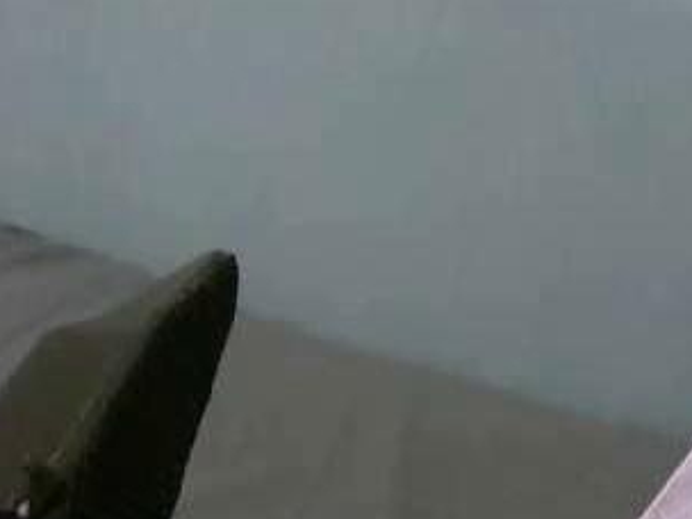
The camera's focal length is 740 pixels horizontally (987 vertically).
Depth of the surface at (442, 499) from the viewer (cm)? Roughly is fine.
57 centimeters
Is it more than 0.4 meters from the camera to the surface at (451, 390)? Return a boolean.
true
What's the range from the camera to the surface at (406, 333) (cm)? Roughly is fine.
81 centimeters
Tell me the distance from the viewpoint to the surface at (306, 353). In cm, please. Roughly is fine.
73 centimeters
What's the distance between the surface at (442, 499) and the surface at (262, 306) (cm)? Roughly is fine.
33 centimeters
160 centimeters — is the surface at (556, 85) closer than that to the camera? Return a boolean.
true
